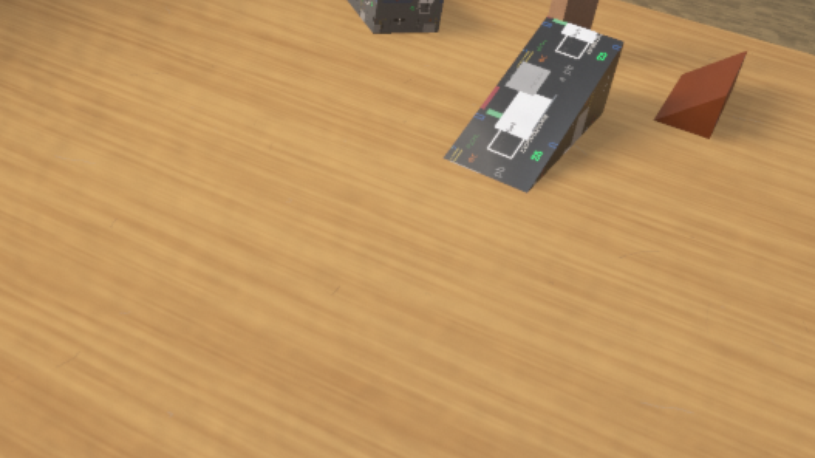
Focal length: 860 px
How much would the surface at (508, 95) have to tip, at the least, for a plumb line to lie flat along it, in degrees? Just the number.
68
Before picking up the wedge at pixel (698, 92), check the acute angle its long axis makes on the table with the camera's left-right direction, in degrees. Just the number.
63
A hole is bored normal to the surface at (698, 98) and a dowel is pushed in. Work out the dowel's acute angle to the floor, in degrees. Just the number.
51
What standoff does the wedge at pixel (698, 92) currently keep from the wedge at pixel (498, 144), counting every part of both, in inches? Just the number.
1.6
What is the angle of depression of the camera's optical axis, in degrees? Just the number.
35
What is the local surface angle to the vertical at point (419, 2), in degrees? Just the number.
0
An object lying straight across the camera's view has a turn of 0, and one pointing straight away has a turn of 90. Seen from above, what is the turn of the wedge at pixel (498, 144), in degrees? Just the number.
60
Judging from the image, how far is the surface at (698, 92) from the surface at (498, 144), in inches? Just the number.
8.1
